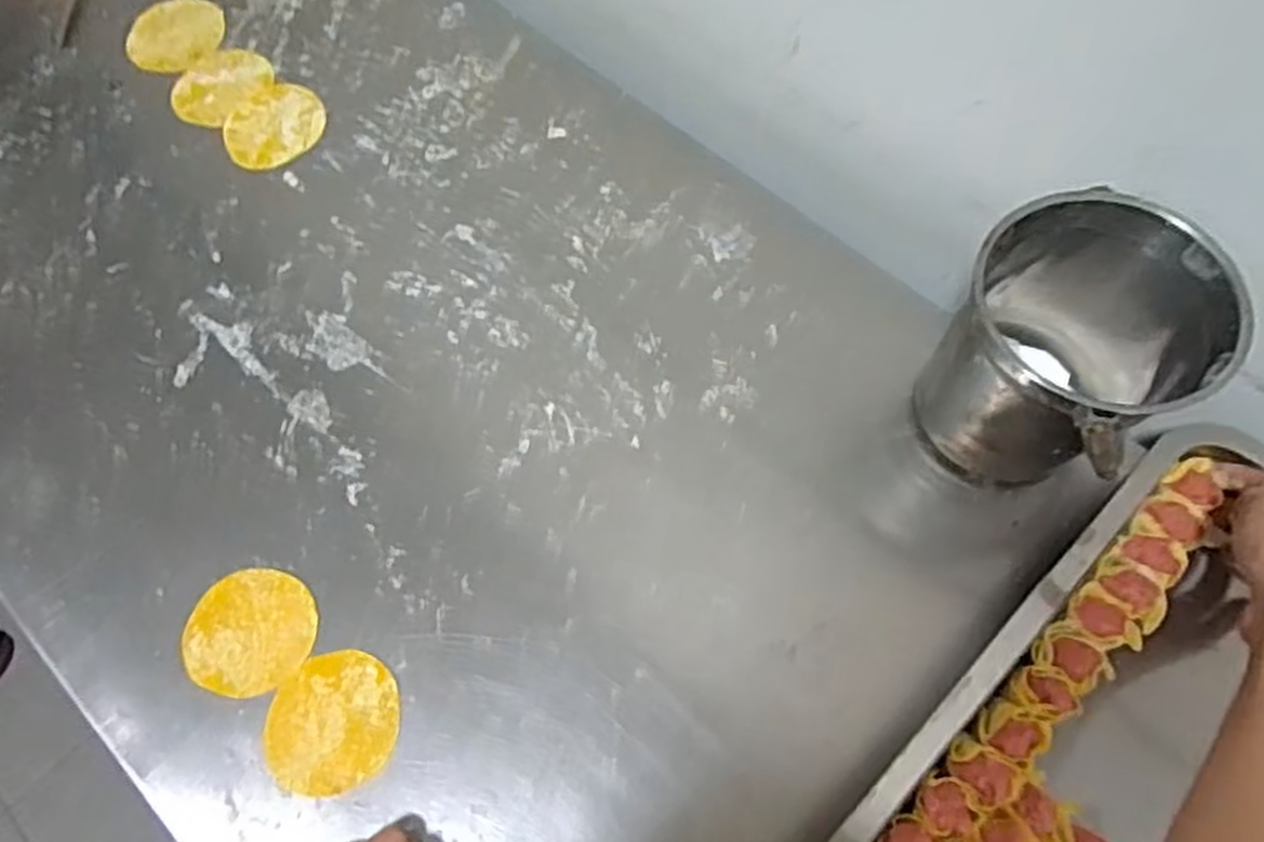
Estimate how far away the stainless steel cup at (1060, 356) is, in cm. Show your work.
Opposite edges: (932, 352), (1248, 350)
Real span: about 19.3 cm
Apparent span = sqrt((1248 - 932)^2 + (352 - 350)^2) = 316 px
Focal length: about 830 px
Depth = focal length * real span / apparent span = 830 * 19.3 / 316 = 50.7 cm
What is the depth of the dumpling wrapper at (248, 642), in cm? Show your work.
Opposite edges: (181, 631), (318, 631)
Real span: about 8.9 cm
Apparent span = 318 - 181 = 137 px
Depth = focal length * real span / apparent span = 830 * 8.9 / 137 = 53.9 cm
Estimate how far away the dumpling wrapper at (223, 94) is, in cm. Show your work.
Opposite edges: (180, 120), (257, 54)
Real span: about 8.9 cm
Apparent span = sqrt((257 - 180)^2 + (120 - 54)^2) = 101 px
Depth = focal length * real span / apparent span = 830 * 8.9 / 101 = 73.1 cm
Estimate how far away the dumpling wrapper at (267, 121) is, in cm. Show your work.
Opposite edges: (230, 159), (317, 96)
Real span: about 9.2 cm
Apparent span = sqrt((317 - 230)^2 + (159 - 96)^2) = 107 px
Depth = focal length * real span / apparent span = 830 * 9.2 / 107 = 71.4 cm
